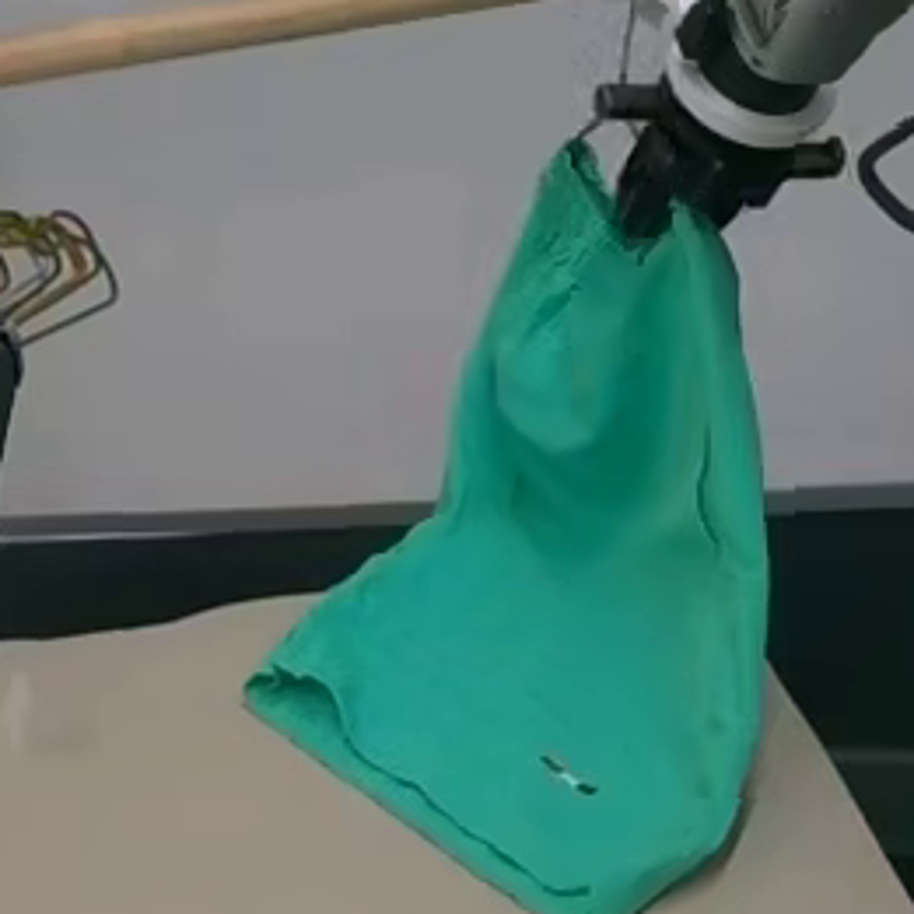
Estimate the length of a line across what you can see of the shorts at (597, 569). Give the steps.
Actual size ≈ 23.6 cm
Endpoints: (438, 847), (740, 322)
Size in the image = √((740 − 438)² + (847 − 322)²) = 606 px
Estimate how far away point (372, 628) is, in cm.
64.9
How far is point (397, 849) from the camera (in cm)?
49.8
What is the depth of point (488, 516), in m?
0.69
